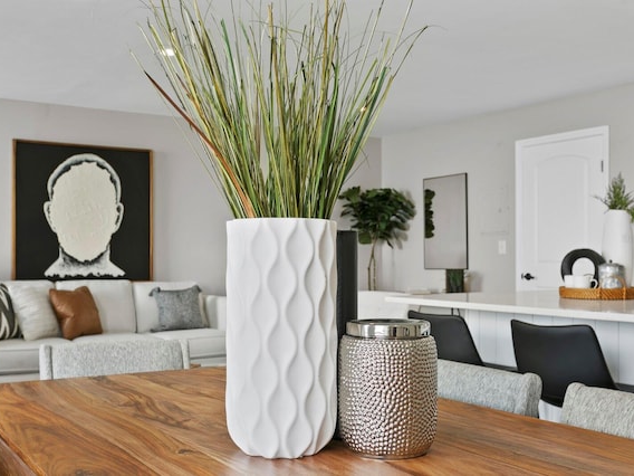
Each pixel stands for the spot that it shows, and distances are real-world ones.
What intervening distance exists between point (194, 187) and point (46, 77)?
195 centimetres

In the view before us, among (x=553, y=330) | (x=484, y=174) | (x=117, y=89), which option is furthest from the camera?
(x=484, y=174)

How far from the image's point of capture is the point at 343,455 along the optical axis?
3.35 ft

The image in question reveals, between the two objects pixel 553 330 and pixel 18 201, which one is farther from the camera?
pixel 18 201

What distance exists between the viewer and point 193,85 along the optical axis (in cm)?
102

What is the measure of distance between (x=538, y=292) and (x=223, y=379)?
2.81 metres

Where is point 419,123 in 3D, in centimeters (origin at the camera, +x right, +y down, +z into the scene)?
(102, -114, 742)

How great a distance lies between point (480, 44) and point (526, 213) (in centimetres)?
234

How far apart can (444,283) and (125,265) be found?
311 centimetres

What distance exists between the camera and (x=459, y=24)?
167 inches

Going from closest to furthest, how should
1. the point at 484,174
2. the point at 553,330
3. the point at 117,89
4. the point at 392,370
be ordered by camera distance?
the point at 392,370
the point at 553,330
the point at 117,89
the point at 484,174

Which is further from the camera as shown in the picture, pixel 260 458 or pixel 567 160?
pixel 567 160

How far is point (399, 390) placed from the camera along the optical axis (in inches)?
38.6

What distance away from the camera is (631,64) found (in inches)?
204

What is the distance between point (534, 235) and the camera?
6530 millimetres

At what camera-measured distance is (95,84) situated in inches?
223

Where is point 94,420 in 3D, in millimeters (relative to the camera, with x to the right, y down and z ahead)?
(-376, 308, 1246)

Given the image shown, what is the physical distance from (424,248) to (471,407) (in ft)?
20.9

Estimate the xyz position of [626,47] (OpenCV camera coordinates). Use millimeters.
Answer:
(1973, -1213, 4750)

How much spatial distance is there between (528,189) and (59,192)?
4.10 meters

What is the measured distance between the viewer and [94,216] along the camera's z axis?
649 cm

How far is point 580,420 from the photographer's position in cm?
131
